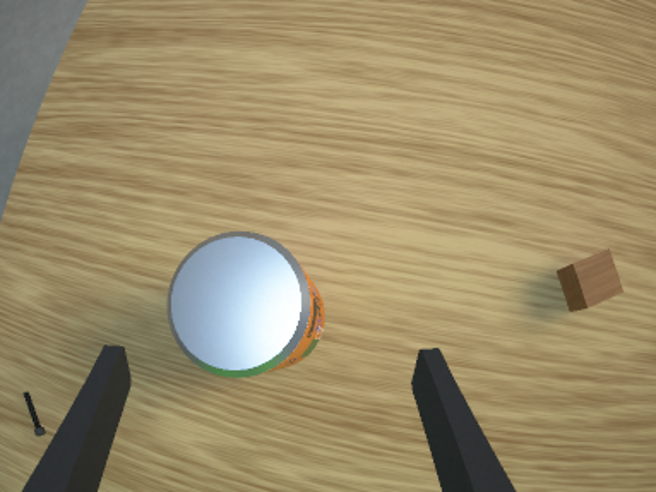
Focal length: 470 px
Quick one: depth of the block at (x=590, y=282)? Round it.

29 centimeters

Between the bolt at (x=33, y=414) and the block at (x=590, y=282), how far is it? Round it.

44 centimeters

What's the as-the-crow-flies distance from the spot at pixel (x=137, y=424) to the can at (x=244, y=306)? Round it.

18 centimeters

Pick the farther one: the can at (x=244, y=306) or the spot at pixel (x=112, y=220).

the spot at pixel (x=112, y=220)

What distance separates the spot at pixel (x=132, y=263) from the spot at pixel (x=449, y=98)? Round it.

28 centimeters

